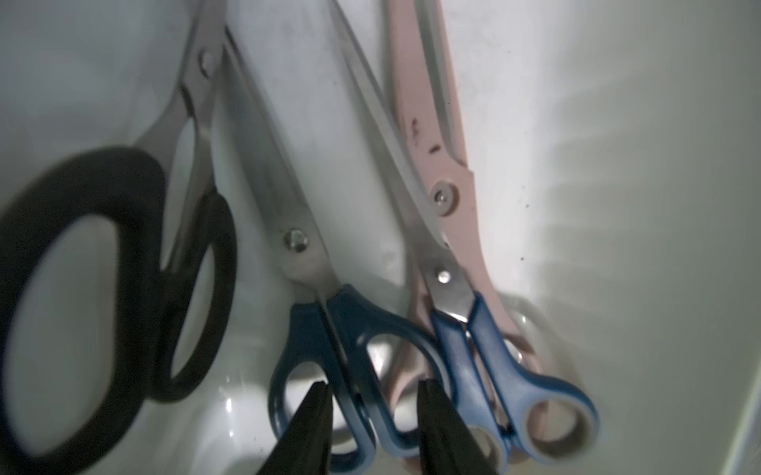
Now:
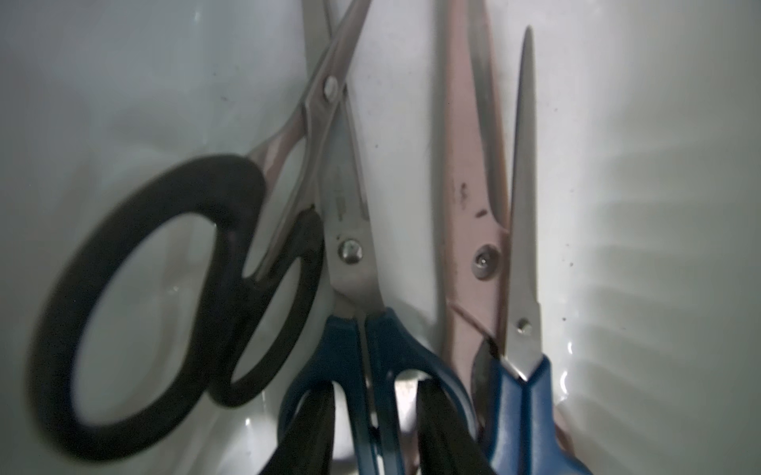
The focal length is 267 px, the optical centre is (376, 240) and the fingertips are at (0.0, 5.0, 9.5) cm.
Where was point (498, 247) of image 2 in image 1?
[455, 183]
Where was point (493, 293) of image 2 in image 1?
[457, 229]
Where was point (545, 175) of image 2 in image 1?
[499, 119]
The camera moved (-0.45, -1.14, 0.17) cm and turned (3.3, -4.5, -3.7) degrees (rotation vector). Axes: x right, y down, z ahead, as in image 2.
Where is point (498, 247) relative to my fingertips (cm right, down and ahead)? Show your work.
Same point in image 1: (455, 183)
Lens distortion: small, but non-square pixels can throw off triangulation
Depth by eye ≈ 8.6 cm
Right of the camera = (x - centre x) × depth / focal length = (498 - 376) × 8.6 / 267 = 3.9 cm
Down from the camera = (y - centre y) × depth / focal length = (247 - 240) × 8.6 / 267 = 0.2 cm
From the fingertips = (right, down, depth) - fingertips = (3.9, 0.2, 8.6) - (0.0, 5.0, 9.5) = (3.9, -4.8, -0.9) cm
Would closing now pinch that exact spot? no
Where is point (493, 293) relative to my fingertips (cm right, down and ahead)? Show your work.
Same point in image 1: (457, 229)
Lens distortion: small, but non-square pixels can throw off triangulation
Depth by eye ≈ 8.8 cm
Right of the camera ≈ 3.9 cm
Down from the camera ≈ 1.6 cm
From the fingertips = (right, down, depth) - fingertips = (3.9, 1.6, 8.8) - (0.0, 5.0, 9.5) = (3.9, -3.4, -0.7) cm
Would closing now pinch that exact spot? no
